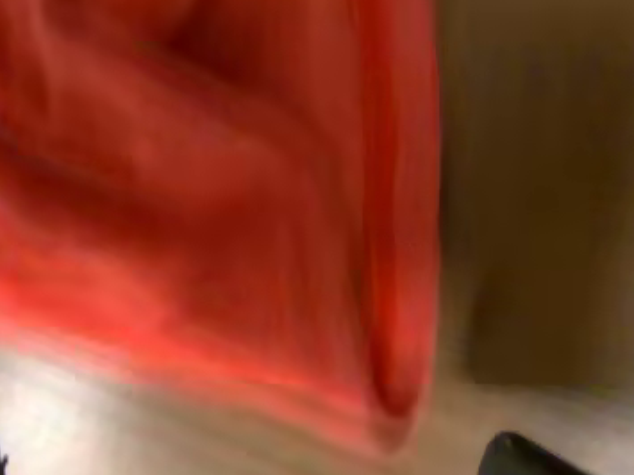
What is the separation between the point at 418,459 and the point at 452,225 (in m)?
0.050

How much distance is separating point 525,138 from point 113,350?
0.369 ft

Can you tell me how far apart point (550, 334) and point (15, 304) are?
135 mm

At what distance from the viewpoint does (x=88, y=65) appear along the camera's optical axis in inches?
4.98

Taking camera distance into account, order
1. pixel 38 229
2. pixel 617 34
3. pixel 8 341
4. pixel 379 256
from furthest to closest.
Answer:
pixel 8 341
pixel 38 229
pixel 379 256
pixel 617 34

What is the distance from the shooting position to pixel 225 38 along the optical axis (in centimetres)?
12.1

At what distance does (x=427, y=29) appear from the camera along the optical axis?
10.8 cm

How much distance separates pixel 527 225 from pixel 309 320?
0.047m

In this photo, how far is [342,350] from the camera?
0.412 feet

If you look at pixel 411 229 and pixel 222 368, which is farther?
pixel 222 368

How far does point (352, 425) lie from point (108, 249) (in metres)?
0.071

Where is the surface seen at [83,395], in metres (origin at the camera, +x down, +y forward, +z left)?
(0.046, 0.160, 0.068)

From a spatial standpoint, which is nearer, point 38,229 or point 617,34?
point 617,34

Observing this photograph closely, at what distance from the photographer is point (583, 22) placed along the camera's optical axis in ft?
0.325

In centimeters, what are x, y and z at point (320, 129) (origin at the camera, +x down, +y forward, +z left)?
(-2.2, 11.8, 0.0)

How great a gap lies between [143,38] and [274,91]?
1.30 inches

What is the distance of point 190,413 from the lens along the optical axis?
5.74 inches

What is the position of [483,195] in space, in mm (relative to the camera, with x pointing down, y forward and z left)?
(-8, 110, -30)

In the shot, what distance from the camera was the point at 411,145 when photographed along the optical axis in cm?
11.3

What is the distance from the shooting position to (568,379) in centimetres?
11.0

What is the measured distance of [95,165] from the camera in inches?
5.29

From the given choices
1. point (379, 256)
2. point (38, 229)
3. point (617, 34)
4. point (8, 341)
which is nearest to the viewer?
point (617, 34)

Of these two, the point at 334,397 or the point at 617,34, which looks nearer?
the point at 617,34
